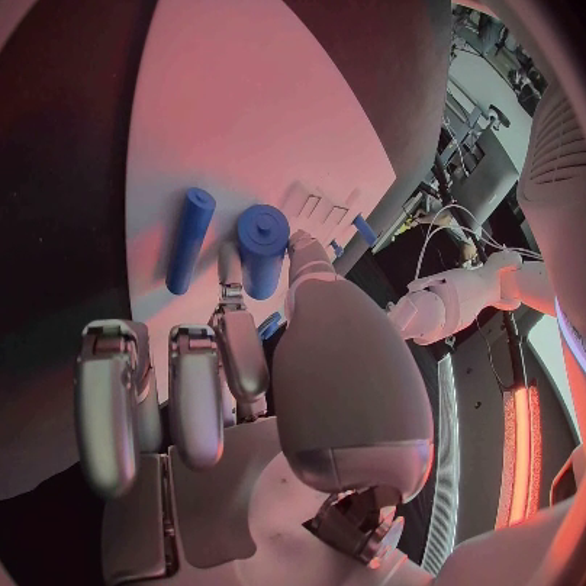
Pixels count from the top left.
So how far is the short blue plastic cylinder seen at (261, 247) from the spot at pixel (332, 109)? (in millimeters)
86 millimetres
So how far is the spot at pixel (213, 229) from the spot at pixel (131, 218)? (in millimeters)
51 millimetres
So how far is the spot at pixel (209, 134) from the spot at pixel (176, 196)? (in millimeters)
27 millimetres
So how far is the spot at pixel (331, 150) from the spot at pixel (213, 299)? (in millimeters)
139 millimetres
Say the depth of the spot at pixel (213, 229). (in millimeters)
110 millimetres
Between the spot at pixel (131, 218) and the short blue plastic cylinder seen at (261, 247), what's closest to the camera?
the spot at pixel (131, 218)
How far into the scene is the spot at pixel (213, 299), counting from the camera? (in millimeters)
163 millimetres
